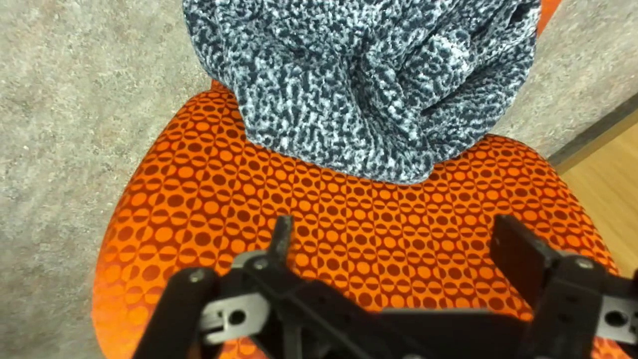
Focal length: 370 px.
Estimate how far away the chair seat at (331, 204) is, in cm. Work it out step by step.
True size: about 45.9 cm
Opposite edges: (107, 227), (563, 182)
Apparent size = sqrt((563 - 107)^2 + (227 - 182)^2) = 458 px
Depth = focal length * true size / apparent size = 370 * 45.9 / 458 = 37.1 cm
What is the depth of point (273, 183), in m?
0.347
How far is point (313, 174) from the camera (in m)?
0.369
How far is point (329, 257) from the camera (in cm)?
32.4
